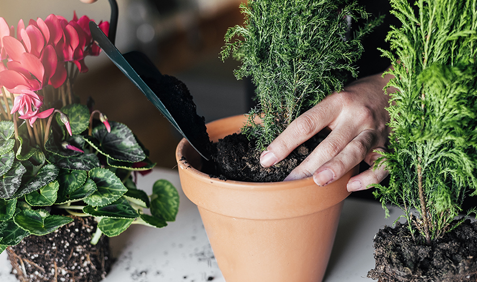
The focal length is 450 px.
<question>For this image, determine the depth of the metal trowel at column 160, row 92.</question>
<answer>43.0 centimeters.</answer>
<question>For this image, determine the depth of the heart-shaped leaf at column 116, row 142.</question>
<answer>49.1 centimeters.</answer>
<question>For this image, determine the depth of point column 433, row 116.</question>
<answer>33.0 centimeters.</answer>
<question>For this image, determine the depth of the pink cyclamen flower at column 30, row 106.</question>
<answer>38.6 centimeters.</answer>
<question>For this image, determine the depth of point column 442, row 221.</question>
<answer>37.2 centimeters.</answer>
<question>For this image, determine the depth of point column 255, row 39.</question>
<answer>39.8 centimeters.</answer>
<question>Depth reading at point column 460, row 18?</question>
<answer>31.8 centimeters.</answer>
